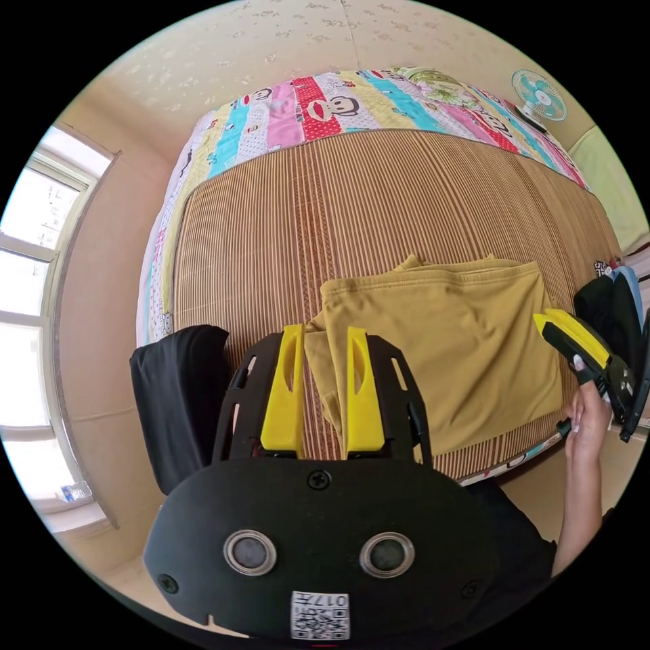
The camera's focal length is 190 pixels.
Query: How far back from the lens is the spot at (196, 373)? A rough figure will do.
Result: The depth is 10 inches.
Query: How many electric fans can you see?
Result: There is one fan.
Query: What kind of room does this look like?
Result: A bedroom
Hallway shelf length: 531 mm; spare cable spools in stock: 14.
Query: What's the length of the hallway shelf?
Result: 531 mm
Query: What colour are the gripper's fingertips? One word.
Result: Yellow
